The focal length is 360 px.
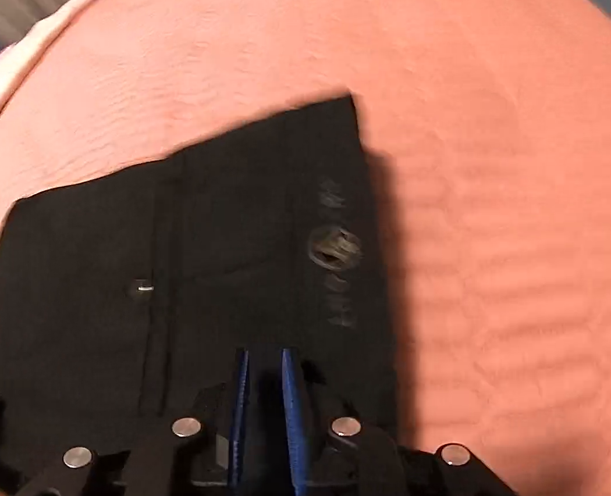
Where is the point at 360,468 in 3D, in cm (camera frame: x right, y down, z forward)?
(1.4, 5.0, 7.2)

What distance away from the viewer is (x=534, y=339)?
0.17m

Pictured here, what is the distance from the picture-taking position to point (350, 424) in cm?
8.8

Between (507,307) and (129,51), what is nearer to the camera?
(507,307)

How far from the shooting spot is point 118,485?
0.06 meters

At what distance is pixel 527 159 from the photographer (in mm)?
222

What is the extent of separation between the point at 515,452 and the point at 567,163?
0.20 m

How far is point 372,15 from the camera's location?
353mm

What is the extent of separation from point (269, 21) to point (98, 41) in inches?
20.94

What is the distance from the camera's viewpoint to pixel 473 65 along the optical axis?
27.8cm

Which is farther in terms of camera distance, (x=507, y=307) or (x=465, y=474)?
(x=507, y=307)

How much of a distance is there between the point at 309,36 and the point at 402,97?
159 millimetres

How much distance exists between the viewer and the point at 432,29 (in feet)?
1.04

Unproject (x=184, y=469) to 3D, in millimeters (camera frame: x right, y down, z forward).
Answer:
(-27, 52, 70)

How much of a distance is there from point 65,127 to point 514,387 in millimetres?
619

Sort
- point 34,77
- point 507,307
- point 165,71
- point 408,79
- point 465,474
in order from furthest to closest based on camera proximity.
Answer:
point 34,77 > point 165,71 > point 408,79 > point 507,307 > point 465,474

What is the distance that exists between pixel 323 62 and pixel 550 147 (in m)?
0.22

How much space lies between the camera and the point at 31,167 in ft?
1.42

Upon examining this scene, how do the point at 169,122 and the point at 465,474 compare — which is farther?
the point at 169,122

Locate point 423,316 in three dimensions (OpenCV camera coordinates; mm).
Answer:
(67, 37, 194)

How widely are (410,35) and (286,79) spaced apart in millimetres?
140

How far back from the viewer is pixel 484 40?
291mm

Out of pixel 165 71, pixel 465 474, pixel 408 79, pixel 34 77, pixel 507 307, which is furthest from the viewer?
pixel 34 77
